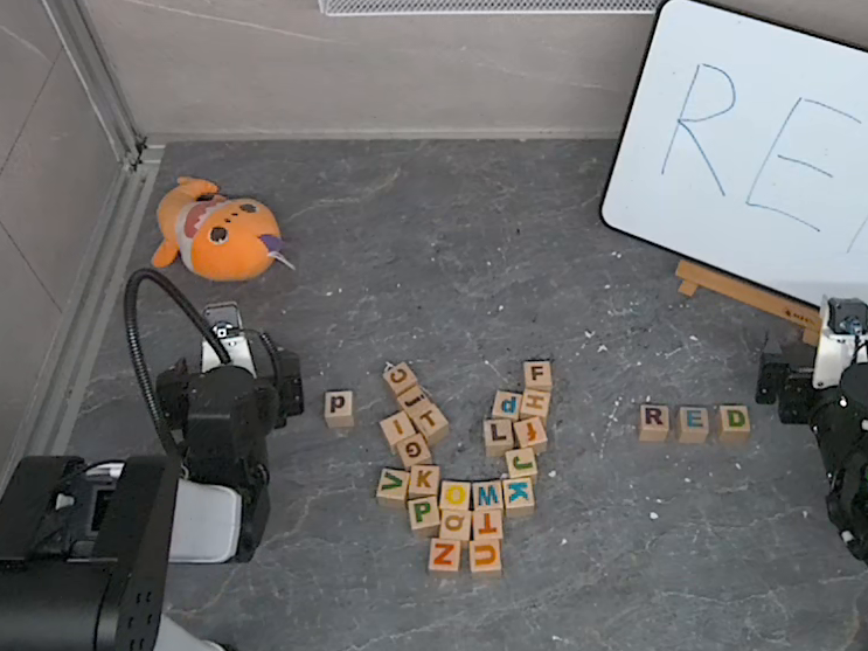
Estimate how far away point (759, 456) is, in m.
0.932
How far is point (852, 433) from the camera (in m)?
0.732
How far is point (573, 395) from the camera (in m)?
0.975
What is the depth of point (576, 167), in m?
1.202
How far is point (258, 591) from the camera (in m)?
0.843
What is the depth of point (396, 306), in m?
1.059
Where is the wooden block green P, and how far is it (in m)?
(424, 513), 0.862 m
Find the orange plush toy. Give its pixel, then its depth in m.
(213, 234), 1.014 m
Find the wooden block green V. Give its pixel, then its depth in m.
(391, 484), 0.881 m
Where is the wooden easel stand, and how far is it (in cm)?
(692, 277), 103.5 cm
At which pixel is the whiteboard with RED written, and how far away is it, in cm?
(806, 165), 94.6 cm
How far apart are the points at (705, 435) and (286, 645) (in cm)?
47.3
